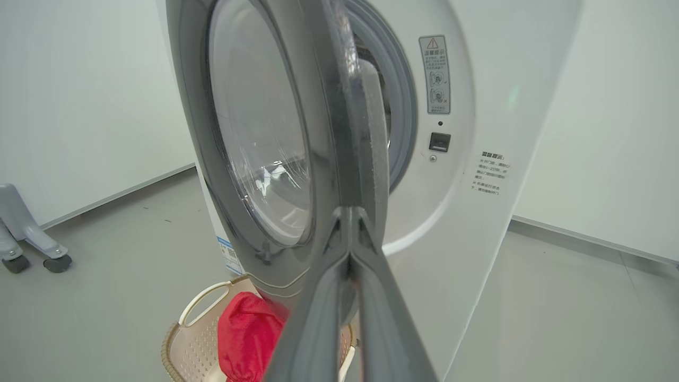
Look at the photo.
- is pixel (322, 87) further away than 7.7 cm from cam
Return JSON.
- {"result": true}
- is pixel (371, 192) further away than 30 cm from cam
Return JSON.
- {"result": false}
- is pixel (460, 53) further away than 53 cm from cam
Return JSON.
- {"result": false}
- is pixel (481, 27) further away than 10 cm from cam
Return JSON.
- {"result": true}
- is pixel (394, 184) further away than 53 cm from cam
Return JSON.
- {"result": false}
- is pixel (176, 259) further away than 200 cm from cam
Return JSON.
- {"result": false}
